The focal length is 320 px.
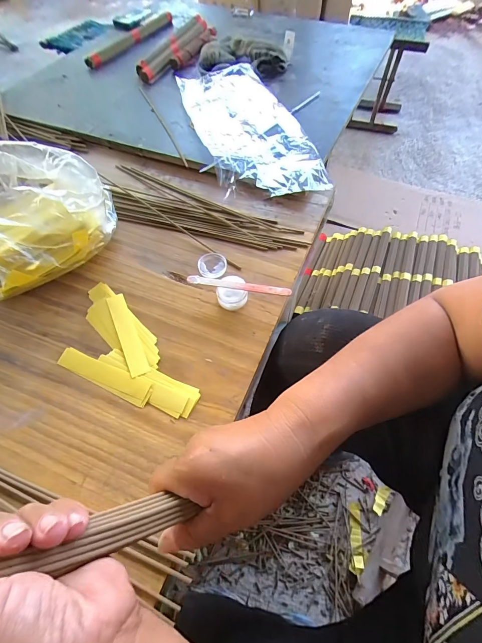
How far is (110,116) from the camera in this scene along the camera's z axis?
0.60 metres

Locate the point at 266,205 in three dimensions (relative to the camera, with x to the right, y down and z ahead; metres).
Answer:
(0.039, -0.174, 0.475)

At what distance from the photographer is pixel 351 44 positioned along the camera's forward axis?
2.404 feet

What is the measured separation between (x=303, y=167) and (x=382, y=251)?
1.378 ft

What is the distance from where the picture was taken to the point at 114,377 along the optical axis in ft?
1.10

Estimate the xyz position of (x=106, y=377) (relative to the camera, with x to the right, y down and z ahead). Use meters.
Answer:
(-0.144, 0.060, 0.337)

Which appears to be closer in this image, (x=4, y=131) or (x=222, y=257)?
(x=222, y=257)

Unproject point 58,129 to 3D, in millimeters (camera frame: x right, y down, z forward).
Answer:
(-335, -353, 580)

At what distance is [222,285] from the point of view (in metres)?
0.37

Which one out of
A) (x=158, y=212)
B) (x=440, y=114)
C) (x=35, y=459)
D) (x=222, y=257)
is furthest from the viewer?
(x=440, y=114)

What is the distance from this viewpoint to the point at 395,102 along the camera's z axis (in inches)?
56.64

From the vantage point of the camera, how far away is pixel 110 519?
176mm

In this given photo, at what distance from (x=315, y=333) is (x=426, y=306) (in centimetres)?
10.3

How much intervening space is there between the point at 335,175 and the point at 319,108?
23.50 inches

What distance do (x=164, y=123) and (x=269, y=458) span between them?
2.038ft

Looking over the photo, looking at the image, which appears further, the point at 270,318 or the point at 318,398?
the point at 270,318

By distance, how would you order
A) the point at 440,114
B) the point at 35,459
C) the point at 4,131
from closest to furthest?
the point at 35,459 → the point at 4,131 → the point at 440,114

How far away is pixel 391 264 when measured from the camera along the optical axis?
778mm

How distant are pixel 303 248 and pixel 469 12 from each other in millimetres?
2534

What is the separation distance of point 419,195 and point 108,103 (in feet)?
3.30

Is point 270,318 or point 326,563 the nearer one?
point 270,318

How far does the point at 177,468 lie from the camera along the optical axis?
200 millimetres

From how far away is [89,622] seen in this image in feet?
0.44
